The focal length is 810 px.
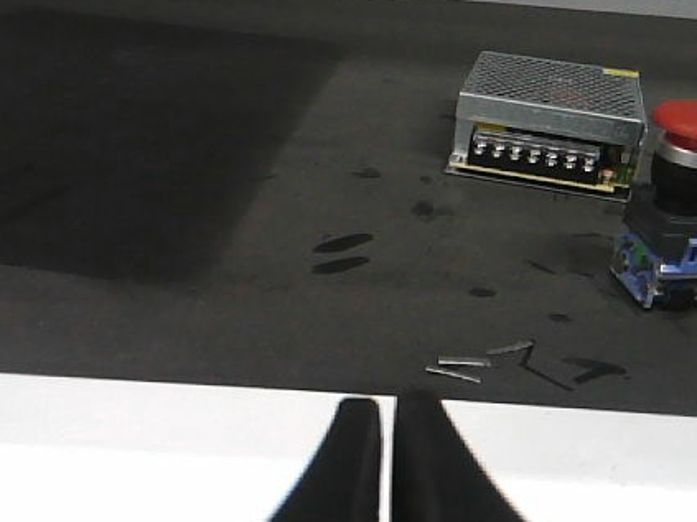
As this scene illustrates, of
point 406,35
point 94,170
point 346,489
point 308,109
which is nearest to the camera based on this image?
point 346,489

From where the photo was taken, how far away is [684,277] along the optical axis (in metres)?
0.32

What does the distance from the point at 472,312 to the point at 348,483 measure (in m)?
0.23

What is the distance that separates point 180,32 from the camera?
0.67 meters

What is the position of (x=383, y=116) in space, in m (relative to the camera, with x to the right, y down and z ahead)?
(0.022, -0.092, 0.516)

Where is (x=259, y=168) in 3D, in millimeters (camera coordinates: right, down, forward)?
(-46, -48, 426)

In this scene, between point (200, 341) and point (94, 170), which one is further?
point (94, 170)

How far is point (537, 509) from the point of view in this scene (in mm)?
197

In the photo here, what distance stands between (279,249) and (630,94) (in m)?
0.23

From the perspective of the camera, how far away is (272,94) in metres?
0.54

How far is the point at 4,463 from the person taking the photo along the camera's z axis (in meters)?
0.20

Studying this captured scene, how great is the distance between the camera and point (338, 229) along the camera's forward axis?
36.7 centimetres

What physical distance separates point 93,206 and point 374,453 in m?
0.30

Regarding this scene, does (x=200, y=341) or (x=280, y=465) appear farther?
(x=200, y=341)

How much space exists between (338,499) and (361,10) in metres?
0.77

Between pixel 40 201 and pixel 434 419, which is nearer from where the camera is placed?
pixel 434 419

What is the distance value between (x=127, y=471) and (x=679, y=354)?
19.8cm

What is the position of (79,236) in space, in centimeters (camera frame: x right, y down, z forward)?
(-11.2, -1.0, 34.7)

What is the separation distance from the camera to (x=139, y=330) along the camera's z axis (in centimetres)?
28.9

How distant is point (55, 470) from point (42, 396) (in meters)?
0.03

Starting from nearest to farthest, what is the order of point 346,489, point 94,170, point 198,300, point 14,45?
point 346,489
point 198,300
point 94,170
point 14,45

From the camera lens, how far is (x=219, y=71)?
0.58 meters

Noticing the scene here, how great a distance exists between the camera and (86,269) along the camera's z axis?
0.32 m
